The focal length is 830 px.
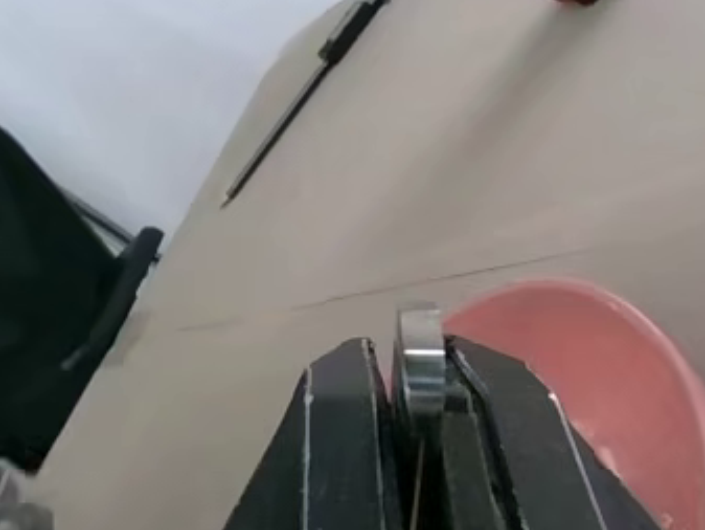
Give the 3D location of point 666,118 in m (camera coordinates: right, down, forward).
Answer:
(0.121, -0.056, 0.326)

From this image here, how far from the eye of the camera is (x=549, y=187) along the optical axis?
1.187ft

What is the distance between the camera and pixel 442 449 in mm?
72

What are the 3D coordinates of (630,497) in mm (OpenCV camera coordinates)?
(23, 19, 67)

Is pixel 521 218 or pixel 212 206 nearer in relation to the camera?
pixel 521 218

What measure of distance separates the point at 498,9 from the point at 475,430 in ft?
1.563

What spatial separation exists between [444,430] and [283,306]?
43.6cm

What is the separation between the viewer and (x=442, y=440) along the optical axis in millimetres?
72

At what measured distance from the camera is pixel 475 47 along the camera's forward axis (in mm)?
505

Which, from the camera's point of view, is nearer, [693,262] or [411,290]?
[693,262]

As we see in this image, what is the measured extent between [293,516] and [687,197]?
26.0 centimetres

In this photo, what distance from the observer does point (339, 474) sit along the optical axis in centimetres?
6.8

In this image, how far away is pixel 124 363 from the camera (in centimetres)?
69.2

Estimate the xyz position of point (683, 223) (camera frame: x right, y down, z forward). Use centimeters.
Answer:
(11.2, -1.4, 28.6)

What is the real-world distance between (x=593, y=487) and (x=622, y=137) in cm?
29.8

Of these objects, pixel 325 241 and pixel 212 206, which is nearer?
pixel 325 241

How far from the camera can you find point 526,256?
34.4cm

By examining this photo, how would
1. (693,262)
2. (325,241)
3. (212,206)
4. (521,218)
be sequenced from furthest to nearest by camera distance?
(212,206) > (325,241) > (521,218) > (693,262)

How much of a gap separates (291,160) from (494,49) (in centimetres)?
22.3

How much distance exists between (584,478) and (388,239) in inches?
15.09

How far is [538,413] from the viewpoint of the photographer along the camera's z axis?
76 millimetres

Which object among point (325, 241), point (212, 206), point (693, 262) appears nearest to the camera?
point (693, 262)

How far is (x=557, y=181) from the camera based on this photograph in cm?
35.9
